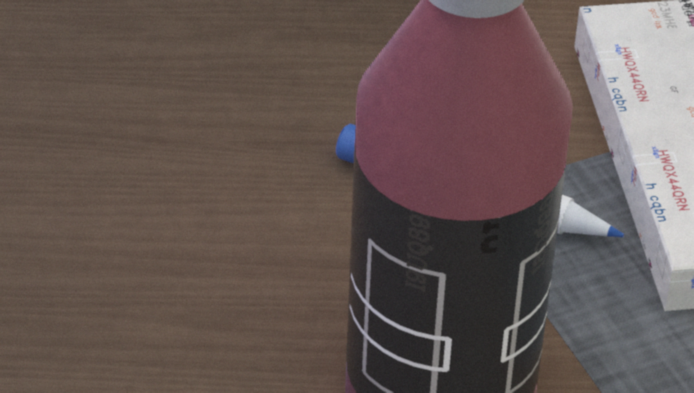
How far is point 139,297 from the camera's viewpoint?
28.88 inches

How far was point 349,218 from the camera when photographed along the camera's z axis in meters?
0.765

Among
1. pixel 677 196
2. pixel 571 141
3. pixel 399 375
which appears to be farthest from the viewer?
pixel 571 141

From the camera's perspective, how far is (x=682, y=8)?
824 millimetres

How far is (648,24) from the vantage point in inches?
32.15

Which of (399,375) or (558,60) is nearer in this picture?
(399,375)

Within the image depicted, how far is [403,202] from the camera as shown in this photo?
61.1cm

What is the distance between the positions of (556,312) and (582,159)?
80 mm

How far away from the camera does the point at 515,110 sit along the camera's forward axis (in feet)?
1.950

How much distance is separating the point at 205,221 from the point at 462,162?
0.613 feet

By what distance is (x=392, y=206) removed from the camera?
61.5 centimetres

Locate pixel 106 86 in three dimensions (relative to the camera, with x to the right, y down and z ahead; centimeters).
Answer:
(-9.1, -4.2, 81.5)

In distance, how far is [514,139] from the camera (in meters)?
0.596

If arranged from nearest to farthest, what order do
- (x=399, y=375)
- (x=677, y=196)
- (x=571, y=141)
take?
(x=399, y=375), (x=677, y=196), (x=571, y=141)

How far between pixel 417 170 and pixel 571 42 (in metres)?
0.256

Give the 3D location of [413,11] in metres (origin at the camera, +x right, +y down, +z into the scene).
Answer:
(0.019, -0.052, 0.601)

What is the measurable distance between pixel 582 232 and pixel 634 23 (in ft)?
0.340

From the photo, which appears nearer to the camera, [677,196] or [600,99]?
[677,196]

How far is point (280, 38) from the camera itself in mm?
838

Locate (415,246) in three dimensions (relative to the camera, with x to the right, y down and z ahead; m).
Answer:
(0.020, 0.015, 0.620)

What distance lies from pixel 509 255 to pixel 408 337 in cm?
4.5

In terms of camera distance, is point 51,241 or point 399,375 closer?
point 399,375

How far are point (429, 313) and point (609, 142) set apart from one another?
0.182 meters
